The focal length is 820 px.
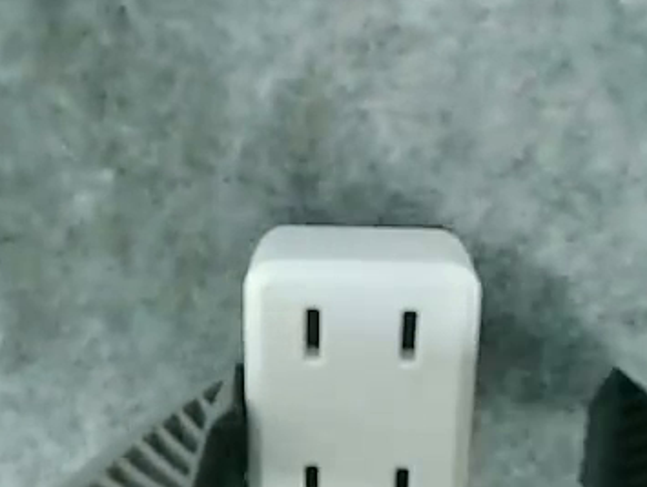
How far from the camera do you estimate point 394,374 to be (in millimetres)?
102

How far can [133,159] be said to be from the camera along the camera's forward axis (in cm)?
12.0

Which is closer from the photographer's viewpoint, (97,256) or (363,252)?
(363,252)

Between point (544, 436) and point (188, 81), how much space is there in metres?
0.076

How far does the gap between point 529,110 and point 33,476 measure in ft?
0.327

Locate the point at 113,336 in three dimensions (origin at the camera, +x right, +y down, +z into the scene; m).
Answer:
(-0.033, 0.015, 0.129)

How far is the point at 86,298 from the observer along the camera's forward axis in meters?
0.127

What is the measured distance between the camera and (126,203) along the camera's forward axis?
0.400 feet

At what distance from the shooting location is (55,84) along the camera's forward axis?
0.117 m

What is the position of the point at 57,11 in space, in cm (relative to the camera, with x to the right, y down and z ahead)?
(-3.7, -3.2, 11.4)

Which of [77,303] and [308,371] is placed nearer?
[308,371]

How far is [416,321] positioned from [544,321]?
0.096ft

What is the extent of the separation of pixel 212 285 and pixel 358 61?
0.131ft

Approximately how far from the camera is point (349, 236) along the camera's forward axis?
0.351ft

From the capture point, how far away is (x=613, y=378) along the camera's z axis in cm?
12.0

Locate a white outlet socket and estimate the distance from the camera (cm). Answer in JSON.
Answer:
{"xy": [361, 416], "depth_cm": 10.4}

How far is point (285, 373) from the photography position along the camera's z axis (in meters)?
0.103
